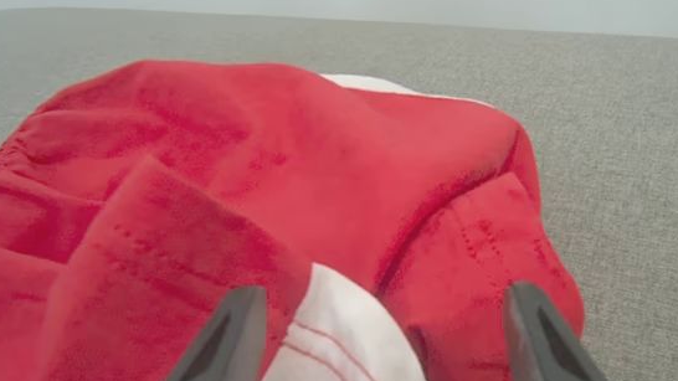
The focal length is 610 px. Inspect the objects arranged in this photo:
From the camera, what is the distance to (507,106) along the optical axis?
0.984ft

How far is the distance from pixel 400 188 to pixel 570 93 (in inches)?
7.26

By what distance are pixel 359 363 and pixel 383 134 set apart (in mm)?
82

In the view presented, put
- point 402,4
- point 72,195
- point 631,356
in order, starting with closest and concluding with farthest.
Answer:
1. point 631,356
2. point 72,195
3. point 402,4

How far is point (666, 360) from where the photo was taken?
0.161m

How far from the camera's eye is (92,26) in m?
0.493

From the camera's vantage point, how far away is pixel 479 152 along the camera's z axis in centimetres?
17.0

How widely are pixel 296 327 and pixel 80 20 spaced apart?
18.27 inches

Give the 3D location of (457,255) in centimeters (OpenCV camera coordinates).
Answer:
(2.8, 1.5, 14.6)

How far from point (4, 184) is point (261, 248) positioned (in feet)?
0.497

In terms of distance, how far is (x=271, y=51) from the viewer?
1.310 ft

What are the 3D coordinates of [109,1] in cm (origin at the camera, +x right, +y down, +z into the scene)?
(-26.6, -21.7, 78.5)

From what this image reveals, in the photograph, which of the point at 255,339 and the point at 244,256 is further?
the point at 244,256

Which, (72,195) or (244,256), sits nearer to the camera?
(244,256)

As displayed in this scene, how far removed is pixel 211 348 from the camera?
9.5 centimetres

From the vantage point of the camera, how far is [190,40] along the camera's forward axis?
1.418 feet

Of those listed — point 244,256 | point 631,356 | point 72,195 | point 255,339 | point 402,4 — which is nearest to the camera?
point 255,339

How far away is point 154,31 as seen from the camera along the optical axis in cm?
46.3

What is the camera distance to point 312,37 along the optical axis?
0.419m

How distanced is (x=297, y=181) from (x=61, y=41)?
340 millimetres

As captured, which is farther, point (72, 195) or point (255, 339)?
point (72, 195)

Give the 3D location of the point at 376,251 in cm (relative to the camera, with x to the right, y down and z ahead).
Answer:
(0.9, 1.5, 14.8)

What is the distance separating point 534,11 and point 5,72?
16.65 inches
